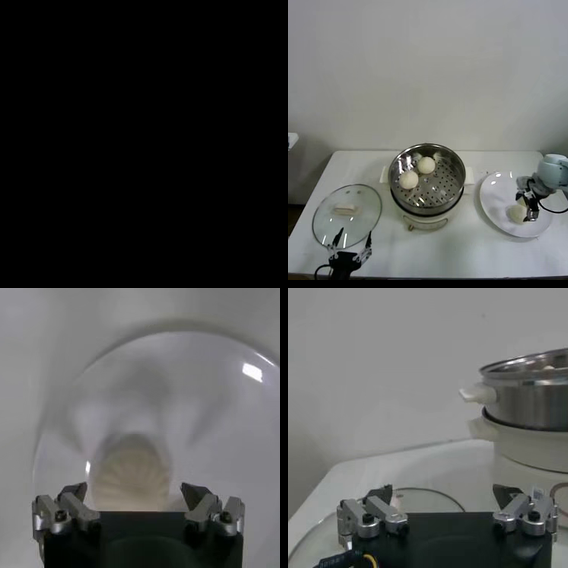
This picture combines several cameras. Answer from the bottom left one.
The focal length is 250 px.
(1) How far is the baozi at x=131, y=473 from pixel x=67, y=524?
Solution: 13.5 centimeters.
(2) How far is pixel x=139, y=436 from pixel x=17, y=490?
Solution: 14.5 centimeters.
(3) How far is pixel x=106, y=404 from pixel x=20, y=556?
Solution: 19.3 centimeters.
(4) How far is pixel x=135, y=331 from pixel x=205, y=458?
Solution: 16.0 centimeters.
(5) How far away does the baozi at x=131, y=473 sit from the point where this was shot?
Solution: 27.1 centimeters.
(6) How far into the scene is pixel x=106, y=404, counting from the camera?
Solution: 25.8 centimeters.
